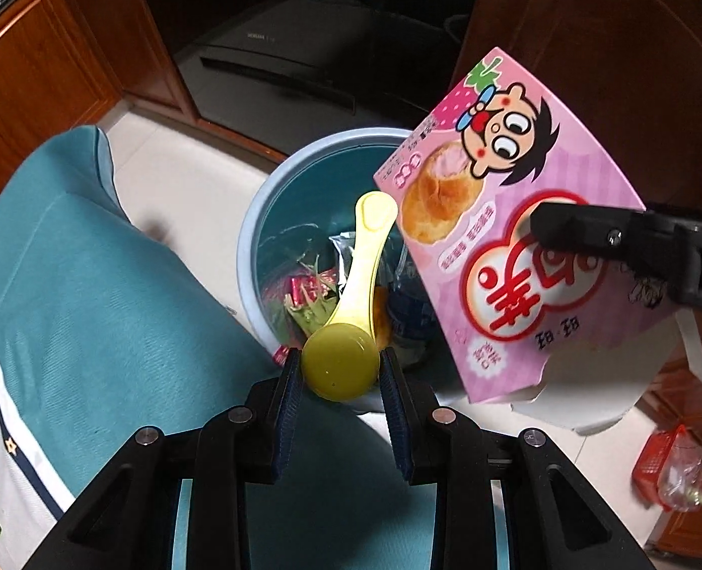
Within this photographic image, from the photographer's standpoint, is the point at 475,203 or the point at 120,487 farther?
the point at 475,203

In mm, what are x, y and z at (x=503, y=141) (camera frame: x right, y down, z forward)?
(70, -65, 118)

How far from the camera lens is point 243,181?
28.46 inches

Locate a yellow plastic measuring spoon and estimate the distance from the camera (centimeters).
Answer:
[348, 306], 12.6 centimeters

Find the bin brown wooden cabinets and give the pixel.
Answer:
(30, 80)

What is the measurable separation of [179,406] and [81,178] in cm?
25.9

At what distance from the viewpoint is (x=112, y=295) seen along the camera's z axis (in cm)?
14.2

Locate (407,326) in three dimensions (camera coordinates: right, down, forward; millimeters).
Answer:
(57, 42, 306)

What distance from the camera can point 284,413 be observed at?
0.082m

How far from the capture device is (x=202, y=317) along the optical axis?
6.65 inches

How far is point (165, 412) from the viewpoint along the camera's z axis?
0.412 feet

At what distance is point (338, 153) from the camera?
250 millimetres

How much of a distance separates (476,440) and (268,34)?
0.487 meters

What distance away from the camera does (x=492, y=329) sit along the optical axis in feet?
0.420

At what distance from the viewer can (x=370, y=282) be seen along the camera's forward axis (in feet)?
0.423

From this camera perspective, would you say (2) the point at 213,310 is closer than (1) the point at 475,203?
No

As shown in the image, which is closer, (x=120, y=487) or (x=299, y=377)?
(x=120, y=487)

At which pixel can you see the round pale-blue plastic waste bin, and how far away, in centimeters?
[267, 216], 23.5 centimeters

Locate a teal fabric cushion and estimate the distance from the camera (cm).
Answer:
[86, 282], 14.3 cm

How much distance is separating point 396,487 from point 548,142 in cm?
17.6

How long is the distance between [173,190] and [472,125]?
2.676 ft
